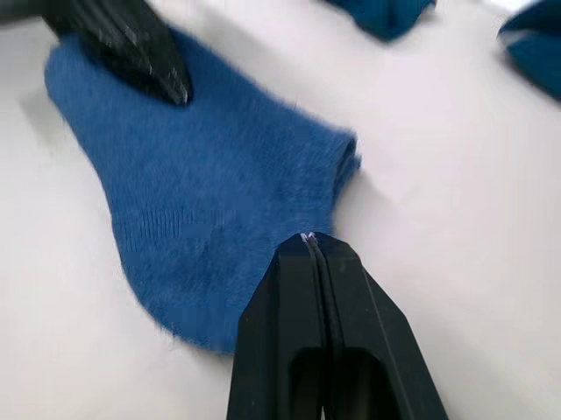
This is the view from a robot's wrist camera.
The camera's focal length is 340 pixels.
<question>From the camera, how far is the point at (265, 115) in inches? Roughly is fine.</question>
<answer>The camera is 5 inches from the point at (265, 115).</answer>
<question>Could you estimate how far the point at (148, 133) is from the camera in inches? Roughly is fine.</question>
<answer>Around 6 inches.</answer>
<question>From the camera, how far is the point at (126, 199) in inches? Roughly is fine.</question>
<answer>That's 5 inches.</answer>
<question>Work out how far the point at (120, 181) is from the camera's viewpoint. Answer in inches. Roughly is fine.</question>
<answer>I'd say 5 inches.</answer>
<question>i need the depth for the point at (88, 214)
Answer in inches. Roughly is fine.</question>
<answer>Looks like 5 inches.</answer>
<question>Tell me the distance from the camera to the point at (241, 372). Answer in inches. Roughly is fine.</question>
<answer>Around 2 inches.</answer>
<question>How far into the scene is the point at (152, 287), counting from the camera in inches? Roughly is fine.</question>
<answer>4 inches, roughly.</answer>
